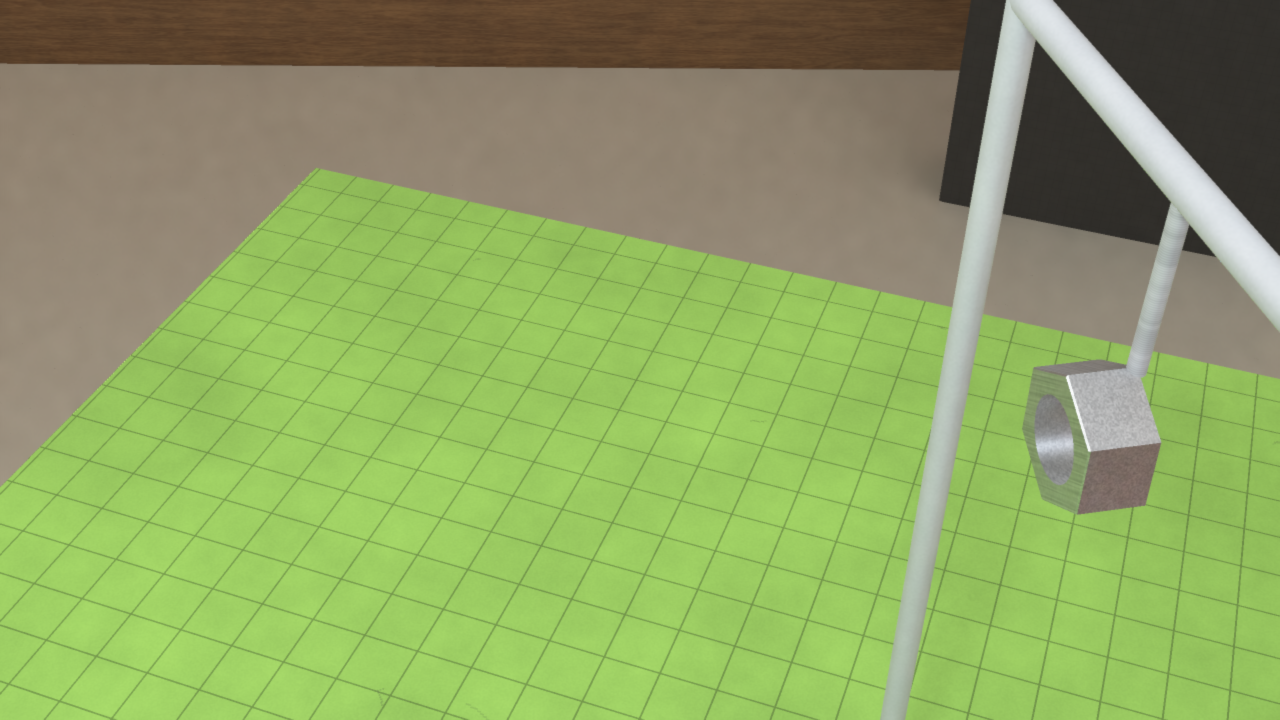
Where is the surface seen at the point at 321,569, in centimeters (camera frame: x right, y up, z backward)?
(-11.9, -7.8, -57.5)

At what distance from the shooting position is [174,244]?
207.3 centimetres

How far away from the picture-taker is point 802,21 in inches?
94.94

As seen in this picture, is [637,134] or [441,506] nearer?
[441,506]

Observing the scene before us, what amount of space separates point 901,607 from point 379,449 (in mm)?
273

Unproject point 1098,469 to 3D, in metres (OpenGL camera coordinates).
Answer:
(0.081, -0.019, -0.274)

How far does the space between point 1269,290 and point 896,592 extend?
354mm

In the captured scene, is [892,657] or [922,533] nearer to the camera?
[922,533]

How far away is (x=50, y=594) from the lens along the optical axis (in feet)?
1.852

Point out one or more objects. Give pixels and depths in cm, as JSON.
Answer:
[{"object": "nut", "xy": [1098, 434], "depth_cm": 27.3}]

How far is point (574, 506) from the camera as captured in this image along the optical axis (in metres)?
0.602

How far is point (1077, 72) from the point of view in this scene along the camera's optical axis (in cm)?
28.2

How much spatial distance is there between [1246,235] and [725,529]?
1.216ft

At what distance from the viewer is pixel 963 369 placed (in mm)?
364

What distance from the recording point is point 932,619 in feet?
1.836

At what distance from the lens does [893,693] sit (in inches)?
17.38

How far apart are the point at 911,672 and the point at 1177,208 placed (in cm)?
21.6

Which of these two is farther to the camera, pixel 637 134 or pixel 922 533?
pixel 637 134
